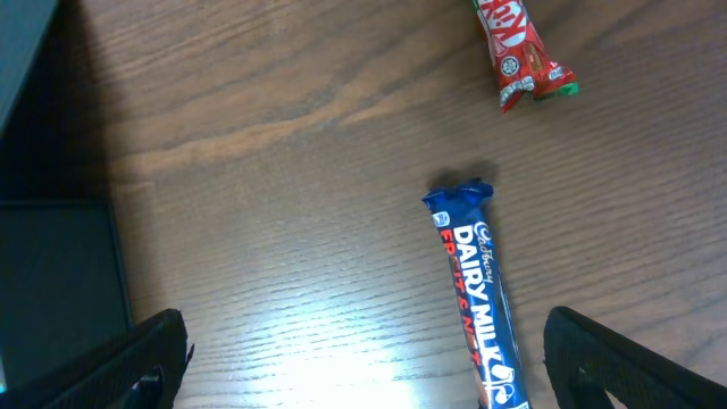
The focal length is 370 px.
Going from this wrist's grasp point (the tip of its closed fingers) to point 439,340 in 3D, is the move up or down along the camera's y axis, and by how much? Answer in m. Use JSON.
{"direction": "down", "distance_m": 0.048}

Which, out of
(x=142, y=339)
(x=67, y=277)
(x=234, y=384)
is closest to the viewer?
(x=142, y=339)

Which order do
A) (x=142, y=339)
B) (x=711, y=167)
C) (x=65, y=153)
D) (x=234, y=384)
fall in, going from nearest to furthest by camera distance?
1. (x=142, y=339)
2. (x=711, y=167)
3. (x=234, y=384)
4. (x=65, y=153)

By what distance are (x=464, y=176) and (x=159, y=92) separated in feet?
0.697

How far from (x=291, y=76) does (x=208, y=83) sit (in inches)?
2.33

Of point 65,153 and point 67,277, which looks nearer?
point 67,277

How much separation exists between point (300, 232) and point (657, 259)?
8.02 inches

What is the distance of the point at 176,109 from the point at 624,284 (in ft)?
0.975

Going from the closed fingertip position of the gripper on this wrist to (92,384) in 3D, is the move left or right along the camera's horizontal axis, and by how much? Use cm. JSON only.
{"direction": "left", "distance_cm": 4.7}

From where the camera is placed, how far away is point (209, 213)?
249 millimetres

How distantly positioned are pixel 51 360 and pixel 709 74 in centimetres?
39.1

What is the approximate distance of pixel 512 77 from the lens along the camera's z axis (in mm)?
187

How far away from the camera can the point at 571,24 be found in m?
0.202

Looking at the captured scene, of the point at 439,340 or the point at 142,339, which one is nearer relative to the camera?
the point at 142,339

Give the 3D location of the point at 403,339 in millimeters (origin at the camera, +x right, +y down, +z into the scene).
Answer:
(27, 84, 226)

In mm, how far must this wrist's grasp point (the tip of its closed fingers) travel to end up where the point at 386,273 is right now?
133

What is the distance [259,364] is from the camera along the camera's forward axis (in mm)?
246

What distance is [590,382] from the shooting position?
0.243 ft

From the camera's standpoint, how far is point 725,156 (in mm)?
190

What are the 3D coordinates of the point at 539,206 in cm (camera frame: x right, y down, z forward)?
(10.2, 0.2, 20.9)

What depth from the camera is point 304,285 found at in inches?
9.35

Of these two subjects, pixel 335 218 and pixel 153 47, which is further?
pixel 153 47

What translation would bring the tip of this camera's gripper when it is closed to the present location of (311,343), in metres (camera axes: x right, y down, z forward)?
(-0.031, 0.056, 0.143)

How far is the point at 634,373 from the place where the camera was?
0.064m

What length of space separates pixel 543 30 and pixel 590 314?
0.530 ft

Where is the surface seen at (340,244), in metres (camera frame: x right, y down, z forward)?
(-0.012, 0.026, 0.232)

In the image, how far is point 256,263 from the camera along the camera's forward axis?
0.244m
